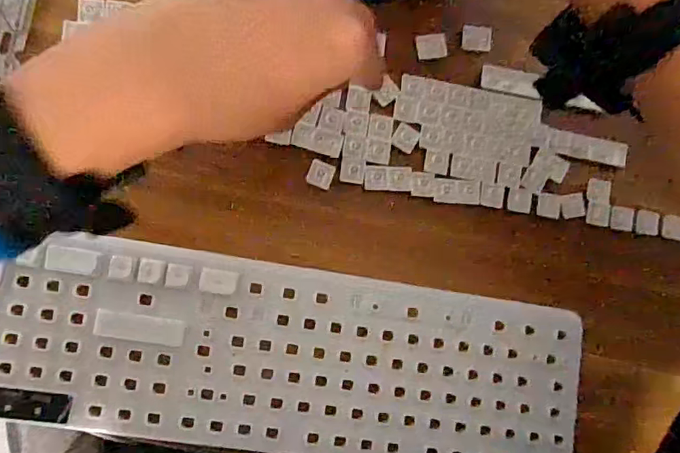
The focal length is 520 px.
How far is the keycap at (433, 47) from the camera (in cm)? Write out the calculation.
Opposite edges: (415, 47), (447, 47)
Actual size: about 2.5 cm
Size in pixels = 447 - 415 = 32 px
Depth = focal length * actual size / size in pixels = 520 * 2.5 / 32 = 40.6 cm
